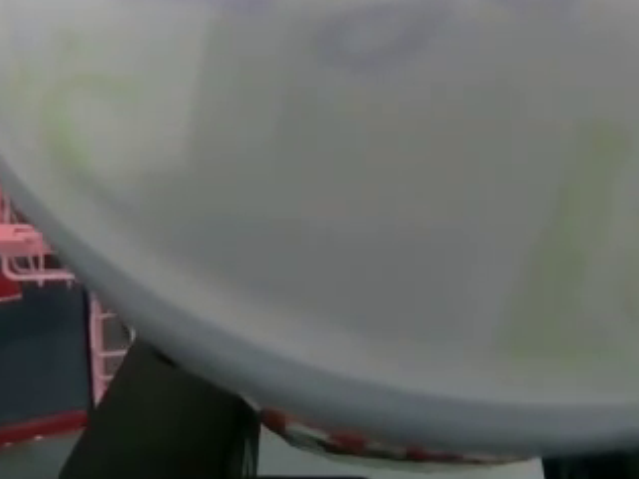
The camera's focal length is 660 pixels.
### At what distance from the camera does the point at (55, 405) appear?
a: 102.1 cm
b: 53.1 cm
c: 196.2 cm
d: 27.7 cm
a

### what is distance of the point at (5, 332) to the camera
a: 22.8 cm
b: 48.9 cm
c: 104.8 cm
c

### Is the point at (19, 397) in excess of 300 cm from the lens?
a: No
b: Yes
a

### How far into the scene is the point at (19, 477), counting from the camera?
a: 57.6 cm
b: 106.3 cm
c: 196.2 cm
b

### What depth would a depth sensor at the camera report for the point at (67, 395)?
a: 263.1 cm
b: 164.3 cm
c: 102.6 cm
c

